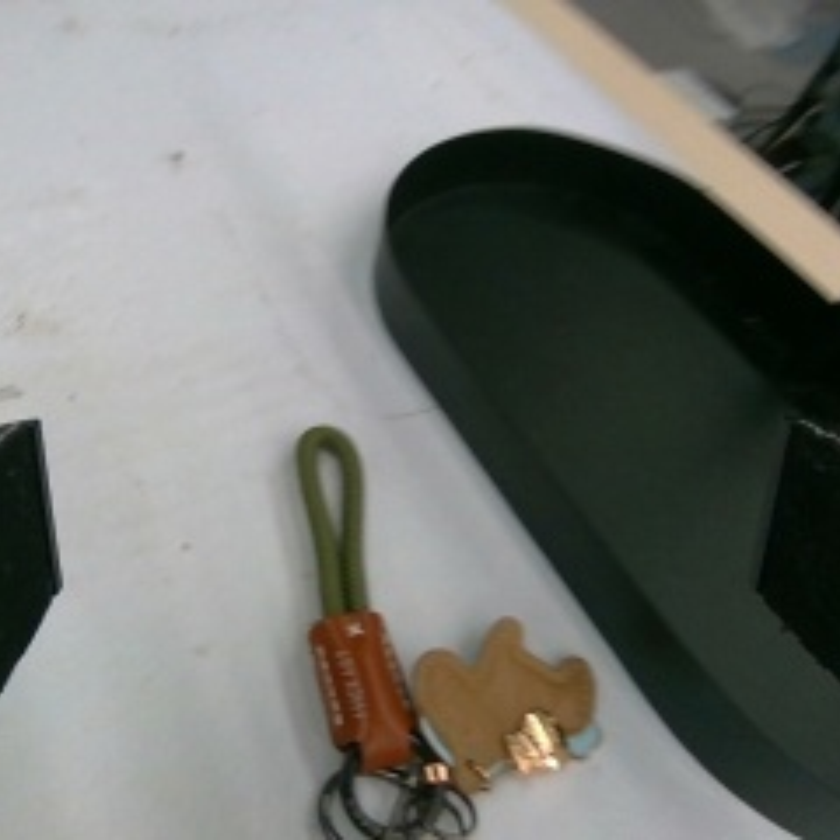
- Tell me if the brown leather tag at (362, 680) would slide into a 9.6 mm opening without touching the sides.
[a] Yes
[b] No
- b
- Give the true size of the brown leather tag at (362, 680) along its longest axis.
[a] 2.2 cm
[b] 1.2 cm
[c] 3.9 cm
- c
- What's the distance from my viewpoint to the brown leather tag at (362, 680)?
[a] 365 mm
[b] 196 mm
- b
